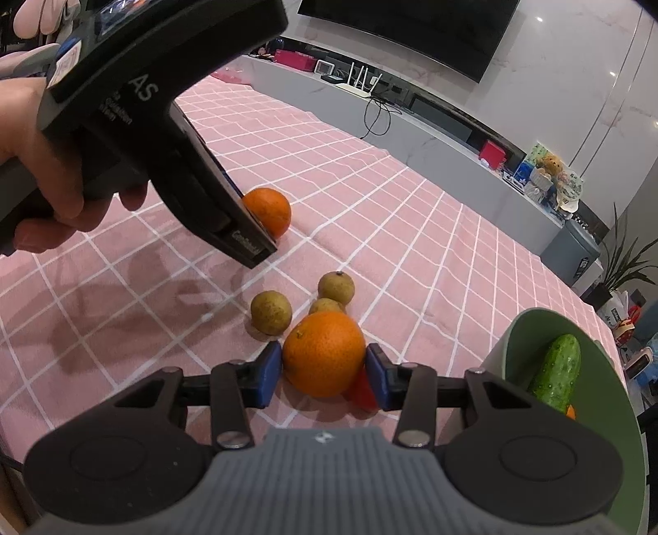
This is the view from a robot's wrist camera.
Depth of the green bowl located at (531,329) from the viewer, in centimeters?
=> It's roughly 17.1 cm from the lens.
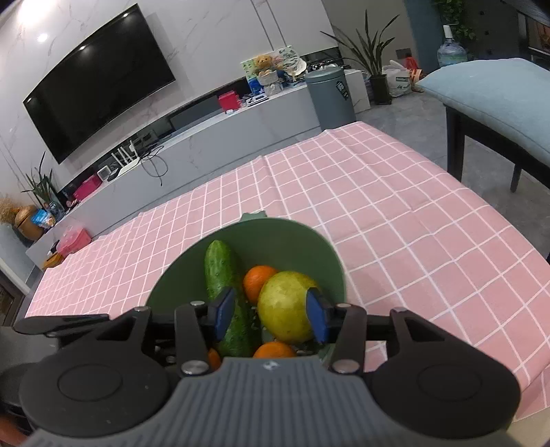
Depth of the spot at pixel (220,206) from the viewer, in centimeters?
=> It's roughly 48.8 cm from the lens.
